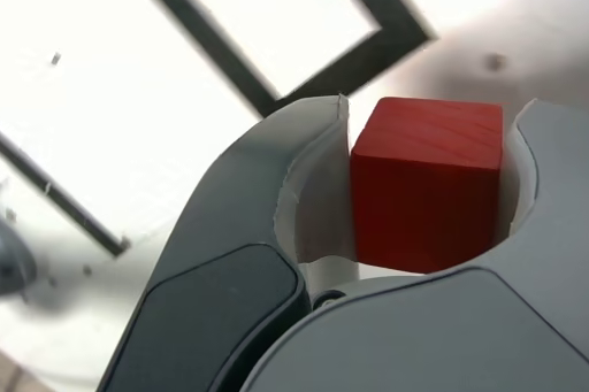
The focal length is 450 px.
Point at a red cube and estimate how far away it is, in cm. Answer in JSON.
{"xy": [425, 159], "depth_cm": 11.0}
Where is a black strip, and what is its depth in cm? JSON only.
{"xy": [111, 241], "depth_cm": 32.4}
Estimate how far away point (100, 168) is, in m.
0.29
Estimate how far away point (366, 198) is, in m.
0.12
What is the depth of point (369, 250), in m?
0.12
